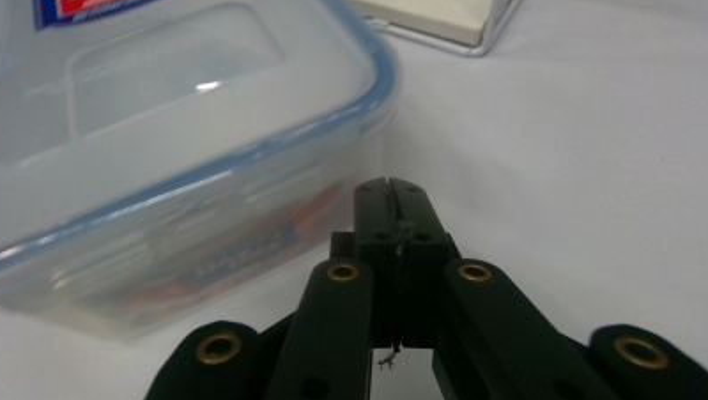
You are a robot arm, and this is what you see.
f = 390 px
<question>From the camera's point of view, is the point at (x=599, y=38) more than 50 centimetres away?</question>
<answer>no</answer>
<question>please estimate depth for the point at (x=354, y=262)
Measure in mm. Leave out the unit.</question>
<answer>75</answer>
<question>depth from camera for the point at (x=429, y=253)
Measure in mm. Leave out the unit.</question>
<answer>77</answer>
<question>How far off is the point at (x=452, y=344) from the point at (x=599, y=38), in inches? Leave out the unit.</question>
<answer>8.1</answer>
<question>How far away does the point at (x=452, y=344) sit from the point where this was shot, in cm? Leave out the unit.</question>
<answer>7.2</answer>
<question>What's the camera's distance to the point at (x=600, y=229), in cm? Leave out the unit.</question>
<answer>14.3</answer>
